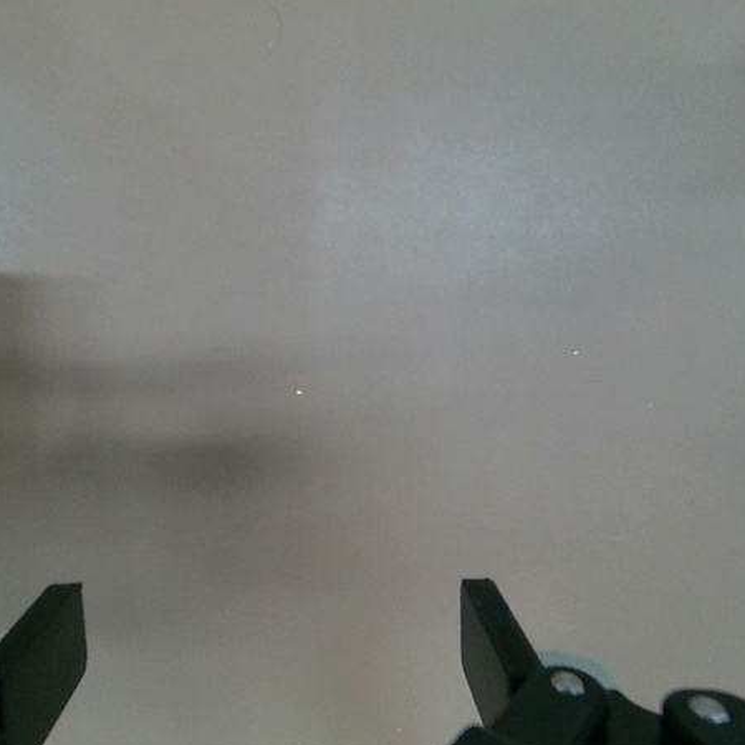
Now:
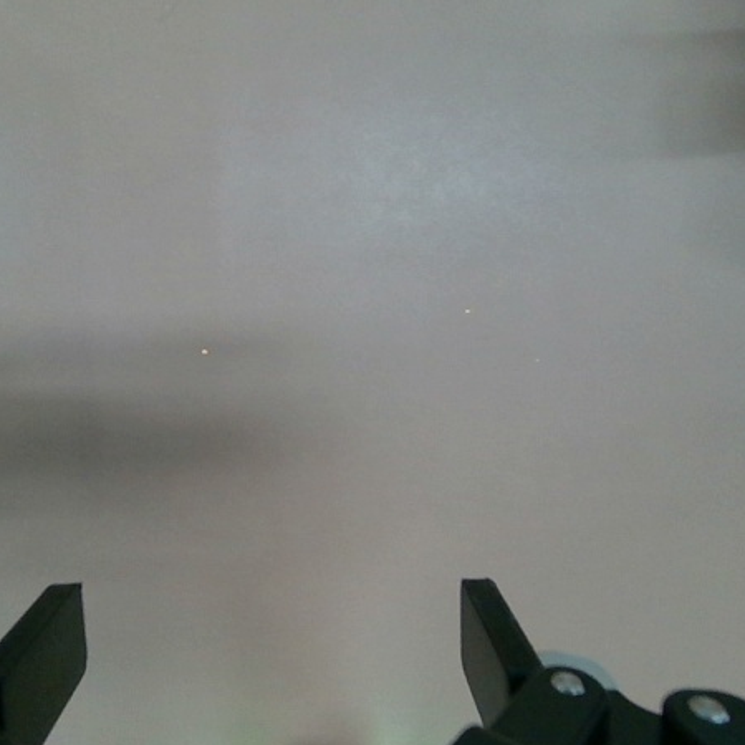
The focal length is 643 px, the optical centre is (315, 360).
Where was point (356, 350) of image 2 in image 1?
[457, 391]
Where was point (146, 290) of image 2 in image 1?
[242, 328]
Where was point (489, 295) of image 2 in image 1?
[598, 335]
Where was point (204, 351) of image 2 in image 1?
[299, 391]
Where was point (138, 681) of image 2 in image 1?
[221, 731]
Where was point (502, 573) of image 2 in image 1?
[609, 630]
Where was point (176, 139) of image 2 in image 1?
[276, 176]
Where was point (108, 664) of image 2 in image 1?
[191, 713]
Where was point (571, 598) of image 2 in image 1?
[686, 659]
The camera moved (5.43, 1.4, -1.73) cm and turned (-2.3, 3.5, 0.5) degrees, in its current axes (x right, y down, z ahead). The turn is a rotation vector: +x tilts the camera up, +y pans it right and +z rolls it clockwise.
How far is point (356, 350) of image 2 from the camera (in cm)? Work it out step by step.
Same point in image 1: (457, 391)
Lens distortion: small
With the camera's turn undone = (457, 391) rotated by (2.3, -3.5, -0.5) degrees = (416, 364)
Parallax in x = 416 - 356 = 60 px
Pixels from centre = 416 - 315 = 101 px
Depth = (focal length · move right - pixels from centre · move ahead) / parallax = (643 · 5.43 - 101 · (-1.73)) / 60 = (3491.49 - (-174.73)) / 60 = 3666.22 / 60 = 61.1 cm
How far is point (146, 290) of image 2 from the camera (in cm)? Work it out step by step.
Same point in image 1: (242, 328)
Lens distortion: small
With the camera's turn undone = (242, 328) rotated by (2.3, -3.5, -0.5) degrees = (201, 302)
Parallax in x = 201 - 146 = 55 px
Pixels from centre = 201 - 315 = -114 px
Depth = (focal length · move right - pixels from centre · move ahead) / parallax = (643 · 5.43 - (-114) · (-1.73)) / 55 = (3491.49 - 197.22) / 55 = 3294.27 / 55 = 59.9 cm
